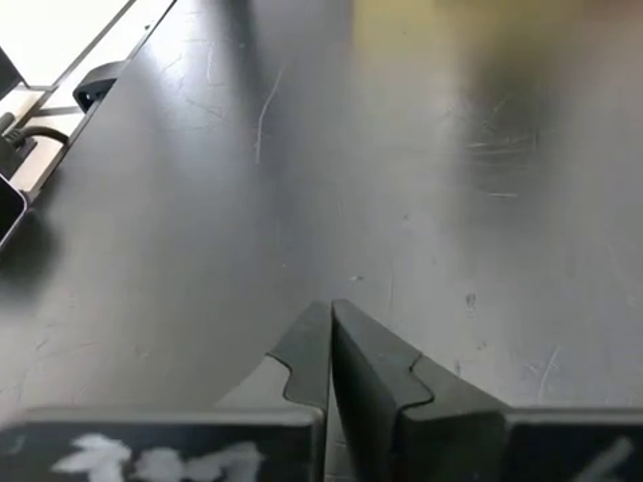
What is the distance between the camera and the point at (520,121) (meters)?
0.208 meters
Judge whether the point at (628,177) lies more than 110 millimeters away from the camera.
yes
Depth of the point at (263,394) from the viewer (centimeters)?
6.0 centimeters
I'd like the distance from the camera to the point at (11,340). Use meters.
0.173 meters
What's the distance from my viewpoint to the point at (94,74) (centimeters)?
31.3 centimeters
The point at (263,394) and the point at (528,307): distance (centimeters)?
11.8 centimeters
